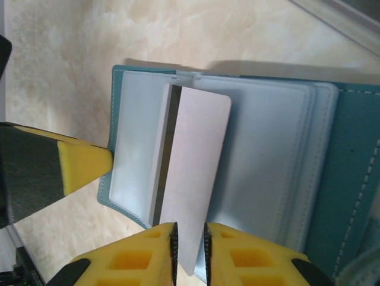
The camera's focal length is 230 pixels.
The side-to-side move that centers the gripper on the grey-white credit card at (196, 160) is 0.2 cm right.
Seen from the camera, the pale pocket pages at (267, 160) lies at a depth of 8.8 cm.
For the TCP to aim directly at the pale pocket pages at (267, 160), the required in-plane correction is 2.9 cm right and 2.9 cm up.
